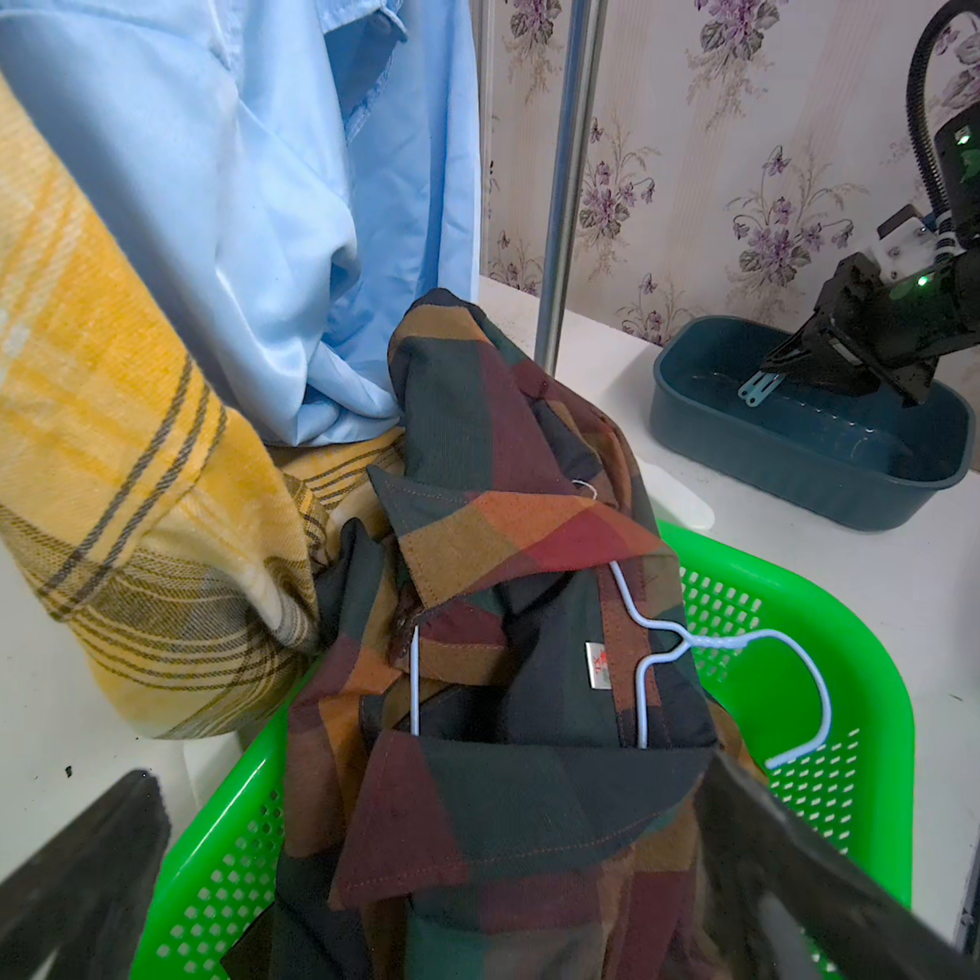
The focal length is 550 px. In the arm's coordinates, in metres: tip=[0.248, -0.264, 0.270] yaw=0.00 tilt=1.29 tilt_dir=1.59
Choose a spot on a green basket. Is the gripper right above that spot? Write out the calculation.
Green basket: at (843, 787)
Going straight down, the gripper lands at: (453, 961)
Offset right in the picture ~ 0.186 m
Offset up in the picture ~ 0.064 m
Picture right, in the arm's axes = (cos(yaw), sin(yaw)) = (cos(0.00), sin(0.00)) = (1.000, 0.000)
Picture up, in the arm's axes = (-sin(yaw), cos(yaw)) = (0.000, 1.000)
Move = offset right * picture right + offset up * picture up = 0.186 * (1.000, 0.000) + 0.064 * (0.000, 1.000) = (0.186, 0.064) m
Goal = tip + move = (0.248, -0.264) + (0.186, 0.064) = (0.434, -0.200) m
Distance to move = sqrt(0.186**2 + 0.064**2) = 0.197 m
Lined up (within 0.02 m)? 0.197 >= 0.02, so no
